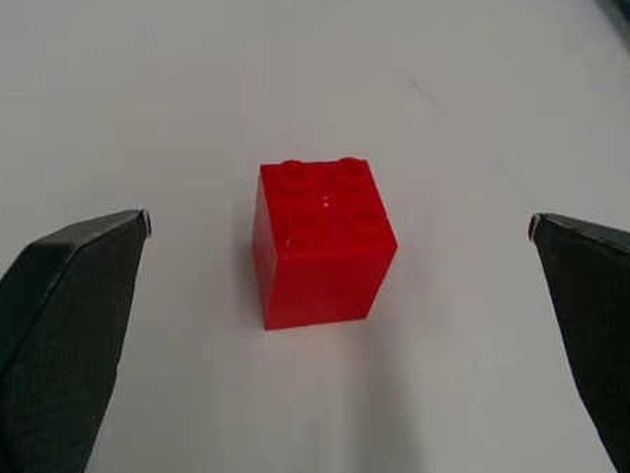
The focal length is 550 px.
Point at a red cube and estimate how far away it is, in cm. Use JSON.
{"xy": [325, 242], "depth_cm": 13.8}
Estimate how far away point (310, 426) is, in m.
0.146
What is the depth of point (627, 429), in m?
0.072
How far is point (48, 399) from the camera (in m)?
0.063
